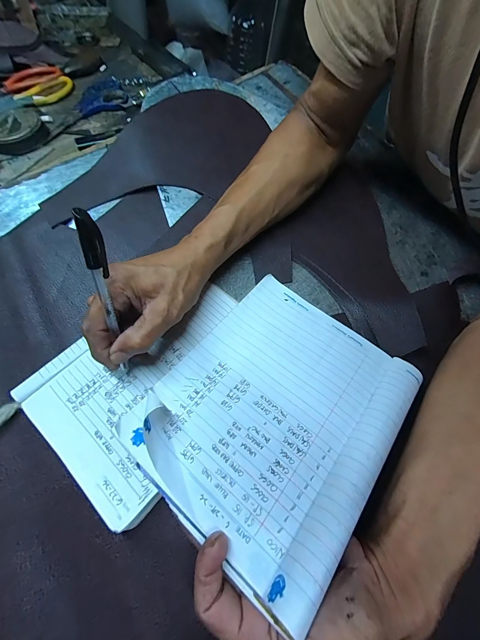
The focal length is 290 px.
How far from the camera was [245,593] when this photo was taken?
0.189m

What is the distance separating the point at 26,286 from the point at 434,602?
0.423m

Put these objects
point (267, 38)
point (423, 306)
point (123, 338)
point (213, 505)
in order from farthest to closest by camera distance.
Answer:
point (267, 38) > point (423, 306) > point (123, 338) > point (213, 505)

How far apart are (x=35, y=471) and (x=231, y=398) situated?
16.9cm

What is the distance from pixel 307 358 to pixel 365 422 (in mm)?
71

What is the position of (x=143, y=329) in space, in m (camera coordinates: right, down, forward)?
(-0.077, 0.005, 0.241)

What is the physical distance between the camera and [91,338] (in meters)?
0.239

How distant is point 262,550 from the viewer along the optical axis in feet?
0.628

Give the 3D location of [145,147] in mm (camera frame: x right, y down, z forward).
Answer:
(-122, -229, 368)

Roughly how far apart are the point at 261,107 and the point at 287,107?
4.4 centimetres

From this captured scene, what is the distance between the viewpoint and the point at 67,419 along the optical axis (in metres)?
0.266

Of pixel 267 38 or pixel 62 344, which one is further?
pixel 267 38

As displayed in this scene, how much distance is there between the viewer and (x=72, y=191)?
372 mm

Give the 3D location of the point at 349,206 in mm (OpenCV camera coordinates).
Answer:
(151, -156, 365)

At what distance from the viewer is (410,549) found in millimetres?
190

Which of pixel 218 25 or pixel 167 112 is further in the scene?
pixel 218 25

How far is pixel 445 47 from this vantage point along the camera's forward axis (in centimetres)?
16.3

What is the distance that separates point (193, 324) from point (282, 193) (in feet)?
0.567

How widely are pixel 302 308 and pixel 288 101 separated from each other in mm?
358

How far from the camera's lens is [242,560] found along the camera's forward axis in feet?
0.631

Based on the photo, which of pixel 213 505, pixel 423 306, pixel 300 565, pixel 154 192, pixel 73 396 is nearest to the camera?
pixel 300 565

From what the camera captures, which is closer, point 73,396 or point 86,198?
point 73,396

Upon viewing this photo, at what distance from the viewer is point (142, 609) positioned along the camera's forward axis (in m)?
0.233
